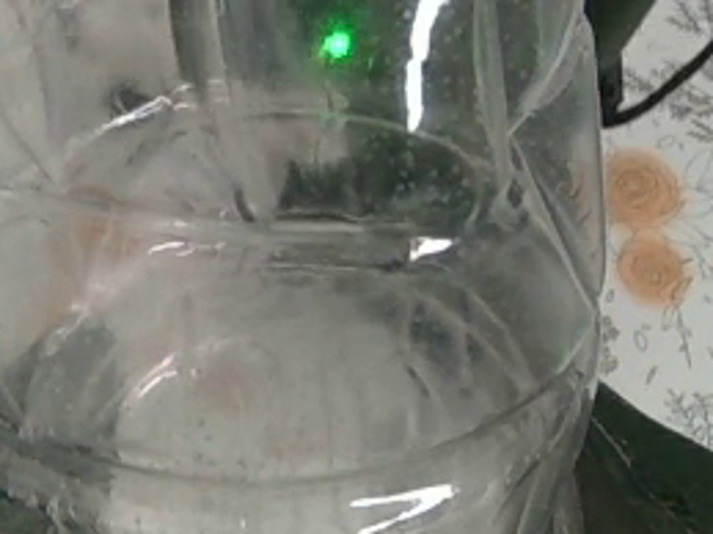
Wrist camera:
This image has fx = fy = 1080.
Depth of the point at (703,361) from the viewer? 435 millimeters
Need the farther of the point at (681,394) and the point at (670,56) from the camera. The point at (670,56)
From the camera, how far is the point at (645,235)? 465 millimeters
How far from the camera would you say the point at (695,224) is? 467 millimeters
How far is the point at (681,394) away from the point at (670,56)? 175 millimeters
